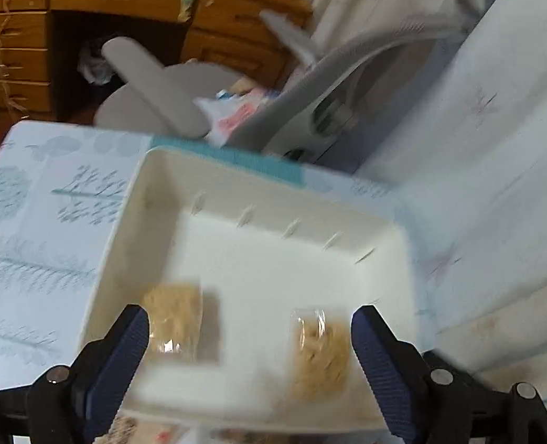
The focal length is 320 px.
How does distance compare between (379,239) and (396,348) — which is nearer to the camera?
(396,348)

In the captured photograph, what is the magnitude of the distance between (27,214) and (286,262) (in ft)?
1.07

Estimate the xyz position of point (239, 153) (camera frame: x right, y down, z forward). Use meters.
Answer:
(-0.050, -0.103, 0.475)

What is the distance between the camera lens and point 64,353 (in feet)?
0.83

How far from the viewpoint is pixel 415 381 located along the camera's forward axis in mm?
74

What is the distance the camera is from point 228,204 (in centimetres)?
36.4

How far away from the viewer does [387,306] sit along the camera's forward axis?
33.5cm

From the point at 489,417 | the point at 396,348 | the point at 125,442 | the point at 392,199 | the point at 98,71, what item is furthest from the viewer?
the point at 98,71

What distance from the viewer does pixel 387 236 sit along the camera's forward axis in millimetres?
371

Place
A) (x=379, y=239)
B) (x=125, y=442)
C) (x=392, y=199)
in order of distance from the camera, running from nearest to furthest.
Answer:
(x=125, y=442) → (x=379, y=239) → (x=392, y=199)

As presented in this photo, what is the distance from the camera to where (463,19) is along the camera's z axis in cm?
31.1

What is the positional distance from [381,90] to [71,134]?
0.54 m

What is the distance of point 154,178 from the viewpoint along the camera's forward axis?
1.089ft

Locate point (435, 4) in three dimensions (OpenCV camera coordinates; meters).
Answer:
(0.281, -0.363, 0.404)

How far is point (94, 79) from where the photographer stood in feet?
3.50

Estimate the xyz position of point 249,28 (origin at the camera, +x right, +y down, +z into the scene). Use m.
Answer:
(-0.063, -0.589, 0.856)

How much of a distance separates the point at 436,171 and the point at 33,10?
3.887 ft

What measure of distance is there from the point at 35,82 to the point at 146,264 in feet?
3.54

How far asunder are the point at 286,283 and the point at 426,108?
0.32 meters

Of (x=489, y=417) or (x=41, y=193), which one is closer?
(x=489, y=417)

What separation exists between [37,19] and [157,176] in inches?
36.85

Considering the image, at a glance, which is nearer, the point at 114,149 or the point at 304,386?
the point at 304,386

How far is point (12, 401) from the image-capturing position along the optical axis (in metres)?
0.06
